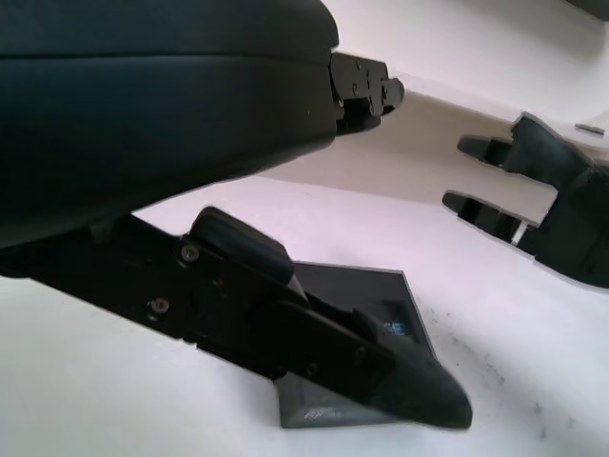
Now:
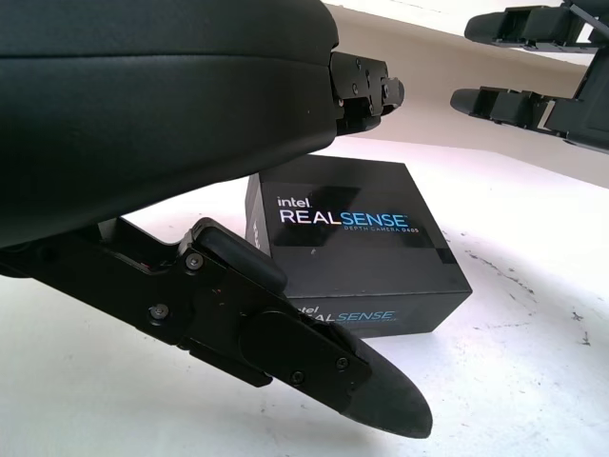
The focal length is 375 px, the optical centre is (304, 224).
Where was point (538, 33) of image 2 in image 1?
[516, 168]
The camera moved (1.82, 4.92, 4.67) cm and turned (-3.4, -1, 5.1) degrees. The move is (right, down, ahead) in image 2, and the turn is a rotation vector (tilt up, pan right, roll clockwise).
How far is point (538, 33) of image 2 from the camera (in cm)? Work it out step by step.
In image 1: (516, 168)
Lens distortion: small
Corrected for the turn = (516, 168) rotated by (3.4, 1, -5.1) degrees = (520, 125)
Parallax in y = 125 - 33 = 92 px
Pixels from centre = 125 - 224 = -99 px
Depth = (focal length × move down - pixels from centre × move ahead) / parallax = (375 × 4.92 - (-99) × 4.67) / 92 = (1845 - (-462.33)) / 92 = 2307.33 / 92 = 25.1 cm
